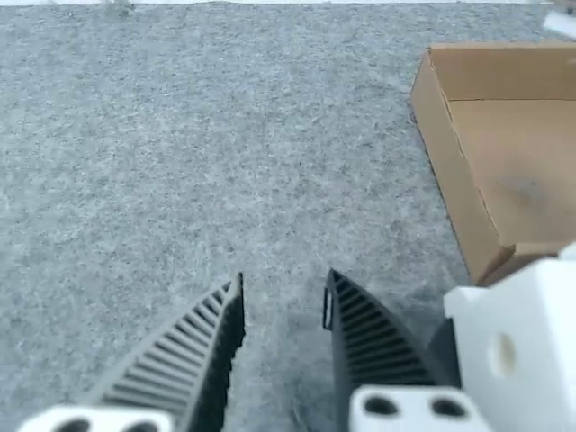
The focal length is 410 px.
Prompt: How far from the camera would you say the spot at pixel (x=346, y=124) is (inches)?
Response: Approx. 9.6 inches

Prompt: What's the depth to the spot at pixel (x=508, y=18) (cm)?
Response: Approx. 31.1 centimeters

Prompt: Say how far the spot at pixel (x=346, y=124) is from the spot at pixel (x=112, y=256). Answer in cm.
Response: Approx. 14.9 centimeters

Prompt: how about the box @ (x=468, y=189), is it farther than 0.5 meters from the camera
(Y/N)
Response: N

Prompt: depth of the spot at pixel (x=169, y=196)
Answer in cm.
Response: Approx. 21.9 centimeters

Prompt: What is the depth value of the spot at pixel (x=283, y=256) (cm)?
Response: Approx. 19.7 centimeters

